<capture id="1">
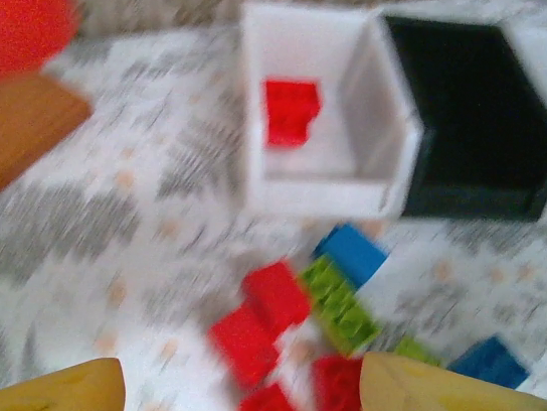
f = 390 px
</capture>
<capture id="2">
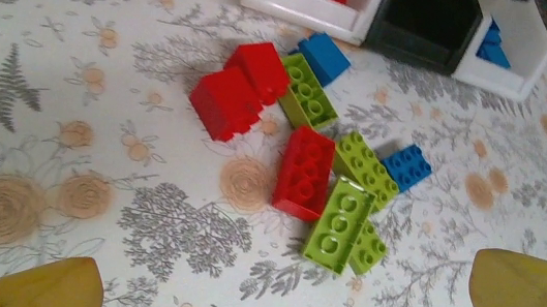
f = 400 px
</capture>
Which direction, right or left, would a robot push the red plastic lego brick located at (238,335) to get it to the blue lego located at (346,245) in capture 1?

right

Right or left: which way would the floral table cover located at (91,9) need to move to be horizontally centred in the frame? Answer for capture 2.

right

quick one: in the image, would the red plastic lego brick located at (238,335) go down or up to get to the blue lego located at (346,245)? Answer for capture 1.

up

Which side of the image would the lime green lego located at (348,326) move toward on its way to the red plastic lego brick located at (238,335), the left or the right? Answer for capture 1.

left

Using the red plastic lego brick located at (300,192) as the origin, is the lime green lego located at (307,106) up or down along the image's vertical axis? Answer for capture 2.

up

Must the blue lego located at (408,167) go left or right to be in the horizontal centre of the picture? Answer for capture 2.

left

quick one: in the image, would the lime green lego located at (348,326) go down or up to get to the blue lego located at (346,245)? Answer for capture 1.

up

